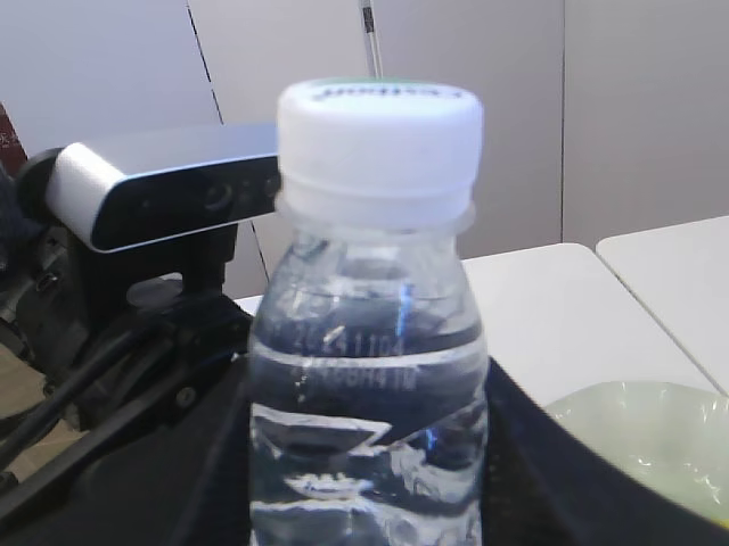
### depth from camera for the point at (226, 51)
It's roughly 121.8 centimetres from the lens.

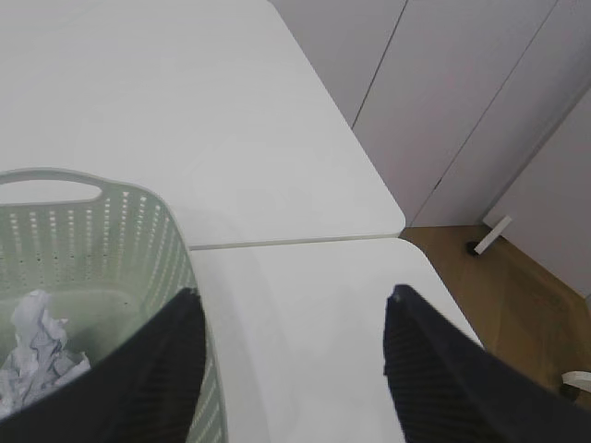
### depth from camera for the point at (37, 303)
It's roughly 22.5 centimetres from the lens.

